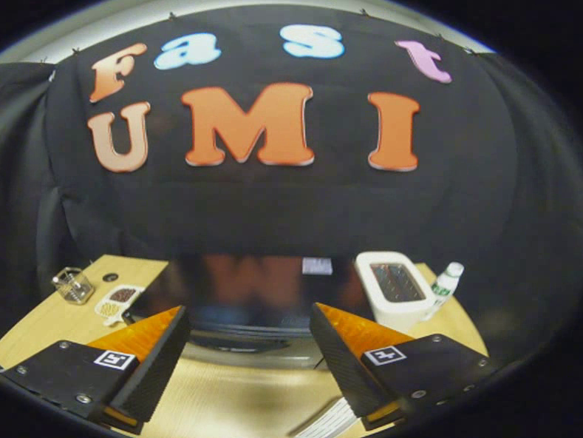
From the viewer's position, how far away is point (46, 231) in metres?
0.655

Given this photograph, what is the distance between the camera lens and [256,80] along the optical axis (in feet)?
1.980

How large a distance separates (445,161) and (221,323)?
33.14 inches

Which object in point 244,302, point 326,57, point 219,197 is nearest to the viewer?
point 244,302

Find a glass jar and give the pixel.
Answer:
(72,285)

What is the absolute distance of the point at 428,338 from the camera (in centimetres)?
8.7

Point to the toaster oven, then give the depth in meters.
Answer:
[250,299], 0.415 meters

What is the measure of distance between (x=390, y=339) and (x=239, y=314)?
1.077 feet

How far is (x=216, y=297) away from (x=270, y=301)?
104mm

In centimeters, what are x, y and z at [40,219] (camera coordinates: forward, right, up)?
(62.4, -107.6, 1.4)

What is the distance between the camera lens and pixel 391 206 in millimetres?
777

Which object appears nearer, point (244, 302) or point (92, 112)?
point (244, 302)

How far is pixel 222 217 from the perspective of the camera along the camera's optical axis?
818 mm

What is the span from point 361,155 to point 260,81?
0.395 metres

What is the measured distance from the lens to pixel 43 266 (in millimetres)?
623

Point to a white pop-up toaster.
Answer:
(396,288)

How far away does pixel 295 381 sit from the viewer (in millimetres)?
360

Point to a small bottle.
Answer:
[445,282]

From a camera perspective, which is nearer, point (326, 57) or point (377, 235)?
point (326, 57)

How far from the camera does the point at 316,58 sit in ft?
1.866

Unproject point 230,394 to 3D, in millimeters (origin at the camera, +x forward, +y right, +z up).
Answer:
(324, -93, -372)
